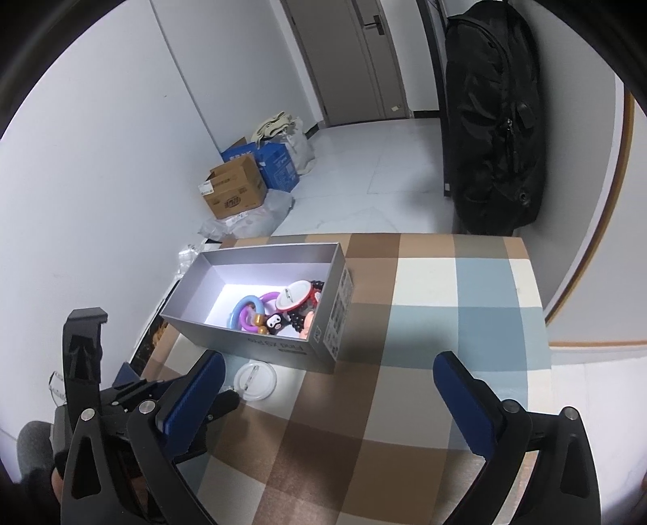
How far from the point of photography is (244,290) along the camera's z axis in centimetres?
30.1

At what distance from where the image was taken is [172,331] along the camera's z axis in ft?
0.951

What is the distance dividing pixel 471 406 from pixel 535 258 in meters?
0.459

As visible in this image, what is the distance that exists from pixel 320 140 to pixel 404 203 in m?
1.337

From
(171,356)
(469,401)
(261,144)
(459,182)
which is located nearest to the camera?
(469,401)

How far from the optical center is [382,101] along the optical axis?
6.061ft

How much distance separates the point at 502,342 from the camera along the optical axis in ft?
0.557

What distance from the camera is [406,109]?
1829mm

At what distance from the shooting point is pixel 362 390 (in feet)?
0.610

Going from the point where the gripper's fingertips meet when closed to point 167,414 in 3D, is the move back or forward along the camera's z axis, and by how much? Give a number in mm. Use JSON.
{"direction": "back", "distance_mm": 70}

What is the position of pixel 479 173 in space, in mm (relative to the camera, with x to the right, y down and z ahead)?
(246, -177, 331)

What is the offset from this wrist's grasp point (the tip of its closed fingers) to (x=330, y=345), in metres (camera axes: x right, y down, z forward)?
(-0.001, 0.016, 0.068)

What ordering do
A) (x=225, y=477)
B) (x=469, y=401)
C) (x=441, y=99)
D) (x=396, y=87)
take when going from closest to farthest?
(x=469, y=401) → (x=225, y=477) → (x=441, y=99) → (x=396, y=87)

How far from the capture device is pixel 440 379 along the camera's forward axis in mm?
95

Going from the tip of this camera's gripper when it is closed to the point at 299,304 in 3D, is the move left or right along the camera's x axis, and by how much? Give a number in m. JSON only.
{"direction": "left", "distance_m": 0.030}

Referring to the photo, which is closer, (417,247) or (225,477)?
(225,477)

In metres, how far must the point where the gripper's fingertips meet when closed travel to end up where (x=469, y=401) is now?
0.076

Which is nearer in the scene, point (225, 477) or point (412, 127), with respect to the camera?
point (225, 477)

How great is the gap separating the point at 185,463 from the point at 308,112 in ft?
8.483

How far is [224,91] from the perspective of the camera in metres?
1.071

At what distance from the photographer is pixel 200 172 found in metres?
1.059

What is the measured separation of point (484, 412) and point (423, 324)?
0.496 feet

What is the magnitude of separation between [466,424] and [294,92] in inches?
95.73

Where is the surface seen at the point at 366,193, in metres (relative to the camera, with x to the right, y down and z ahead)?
(0.175, -0.424, 1.161)

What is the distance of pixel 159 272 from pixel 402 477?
1.146m

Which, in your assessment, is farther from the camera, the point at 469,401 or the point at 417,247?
the point at 417,247

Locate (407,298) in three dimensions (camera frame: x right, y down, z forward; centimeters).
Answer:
(7.4, 1.7, 23.1)
